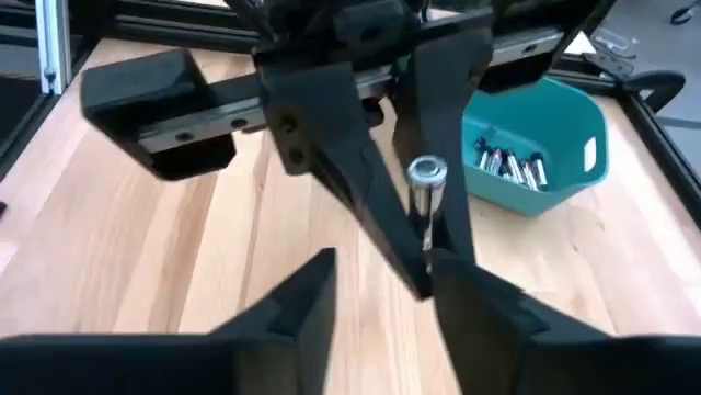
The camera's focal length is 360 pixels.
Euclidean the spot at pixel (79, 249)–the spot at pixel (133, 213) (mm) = 48
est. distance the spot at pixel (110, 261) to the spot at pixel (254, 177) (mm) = 142
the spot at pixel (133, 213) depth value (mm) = 316
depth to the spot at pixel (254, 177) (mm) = 357
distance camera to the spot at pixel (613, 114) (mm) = 509
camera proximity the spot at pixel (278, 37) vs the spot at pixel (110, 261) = spot at pixel (278, 37)
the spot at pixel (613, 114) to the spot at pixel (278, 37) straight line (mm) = 563
